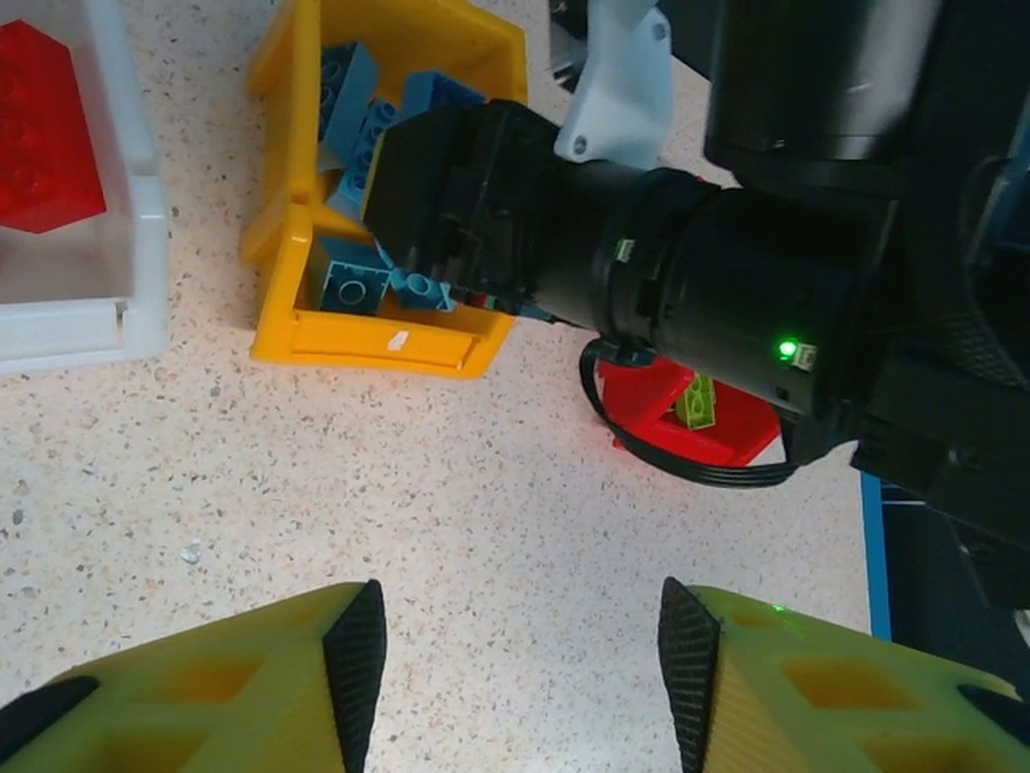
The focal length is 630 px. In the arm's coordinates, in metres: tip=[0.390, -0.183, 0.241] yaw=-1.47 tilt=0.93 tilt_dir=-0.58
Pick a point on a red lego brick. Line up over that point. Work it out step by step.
Red lego brick: pixel (52, 189)
Going straight down, the gripper lands at: (182, 547)
Gap right in the picture ≈ -0.064 m
Gap up in the picture ≈ 0.125 m
Picture right, in the arm's axes = (cos(yaw), sin(yaw)) = (cos(-1.47), sin(-1.47)) = (0.101, -0.995)
Picture up, in the arm's axes = (-sin(yaw), cos(yaw)) = (0.995, 0.101)
Move = gap right × picture right + gap up × picture up = -0.064 × (0.101, -0.995) + 0.125 × (0.995, 0.101) = (0.118, 0.076) m
New position = tip + move = (0.390, -0.183) + (0.118, 0.076) = (0.508, -0.107) m
Distance to move = √(0.118² + 0.076²) = 0.140 m
Lined up already (within 0.02 m)? 0.140 ≥ 0.02, so no
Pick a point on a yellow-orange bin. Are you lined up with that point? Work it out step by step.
Yellow-orange bin: pixel (412, 36)
Going straight down, the gripper lands at: (182, 547)
Gap right in the picture ≈ 0.068 m
Gap up in the picture ≈ 0.250 m
Picture right, in the arm's axes = (cos(yaw), sin(yaw)) = (cos(-1.47), sin(-1.47)) = (0.101, -0.995)
Picture up, in the arm's axes = (-sin(yaw), cos(yaw)) = (0.995, 0.101)
Move = gap right × picture right + gap up × picture up = 0.068 × (0.101, -0.995) + 0.250 × (0.995, 0.101) = (0.256, -0.042) m
New position = tip + move = (0.390, -0.183) + (0.256, -0.042) = (0.646, -0.225) m
Distance to move = √(0.256² + (-0.042)²) = 0.259 m
Lined up (within 0.02 m)? 0.259 ≥ 0.02, so no
